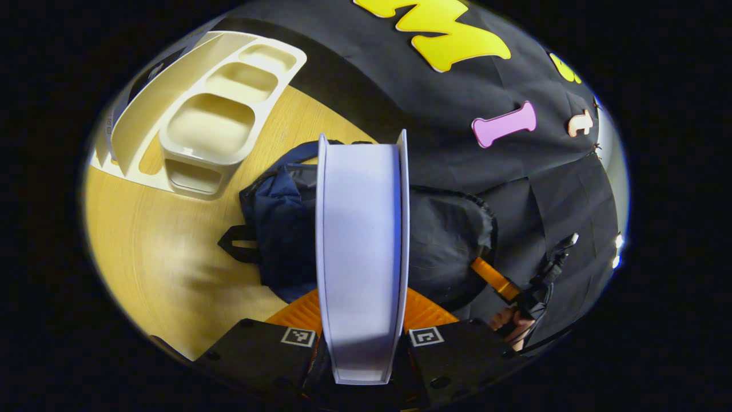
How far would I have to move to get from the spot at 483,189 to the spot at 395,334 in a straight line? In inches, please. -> 30.5 inches.
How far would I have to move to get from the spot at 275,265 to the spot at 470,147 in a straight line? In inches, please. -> 28.3 inches.
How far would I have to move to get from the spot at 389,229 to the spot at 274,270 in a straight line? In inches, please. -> 9.2 inches.
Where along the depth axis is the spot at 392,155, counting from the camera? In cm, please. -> 8.8 centimeters.
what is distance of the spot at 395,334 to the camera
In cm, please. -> 7.6 centimeters.
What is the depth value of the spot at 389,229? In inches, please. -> 3.3 inches.
